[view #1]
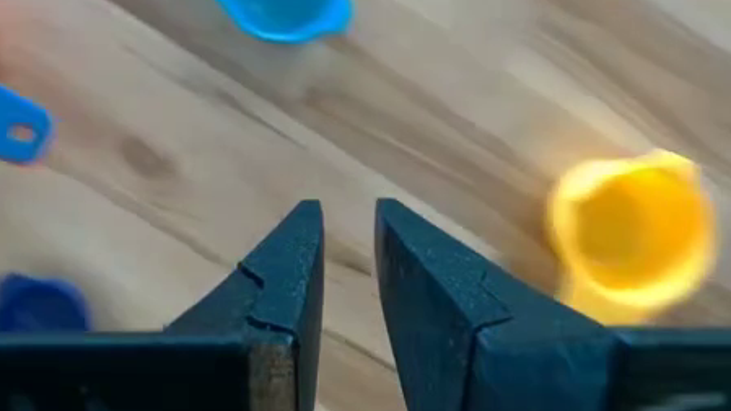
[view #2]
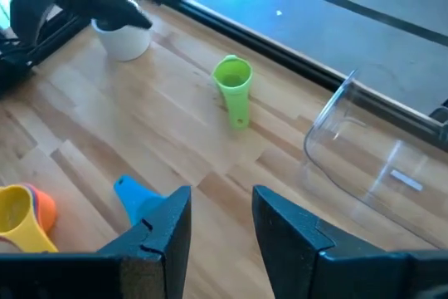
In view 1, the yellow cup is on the right.
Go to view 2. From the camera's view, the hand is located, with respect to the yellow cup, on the right.
